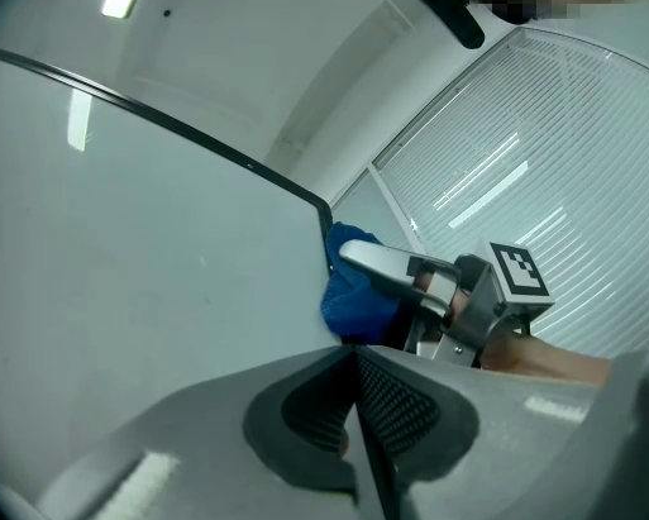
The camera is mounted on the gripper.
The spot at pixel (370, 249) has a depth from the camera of 17cm.
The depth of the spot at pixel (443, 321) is 13cm.
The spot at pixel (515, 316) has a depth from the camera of 11cm.
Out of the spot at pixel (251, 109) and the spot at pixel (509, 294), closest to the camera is the spot at pixel (509, 294).
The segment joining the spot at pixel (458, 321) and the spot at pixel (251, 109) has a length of 163cm.
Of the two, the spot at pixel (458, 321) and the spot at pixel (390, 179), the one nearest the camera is the spot at pixel (458, 321).
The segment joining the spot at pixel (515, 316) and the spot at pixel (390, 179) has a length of 76cm.
